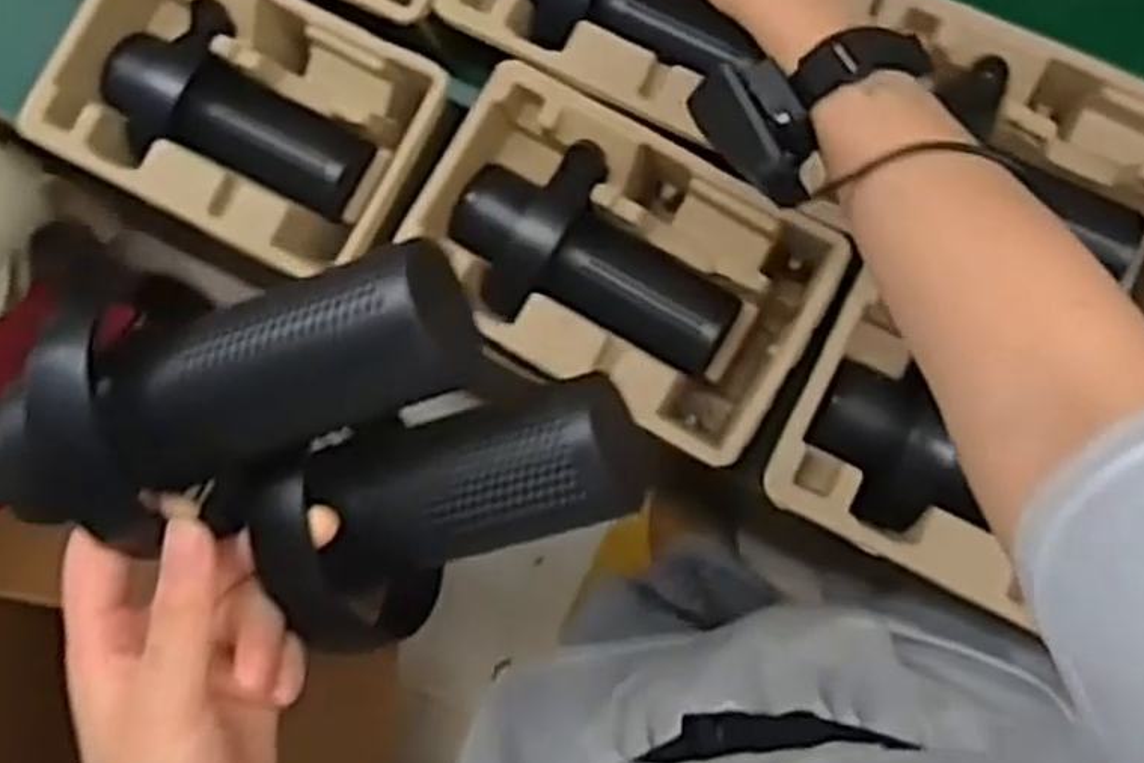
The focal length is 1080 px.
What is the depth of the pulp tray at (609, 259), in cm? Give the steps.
Edge pixels: (437, 162), (798, 362)
True size ~ 24.9 cm
Apparent size = sqrt((798 - 437)**2 + (362 - 162)**2) = 413 px
Distance from the camera = focal length * true size / apparent size = 1080 * 24.9 / 413 = 65.1 cm
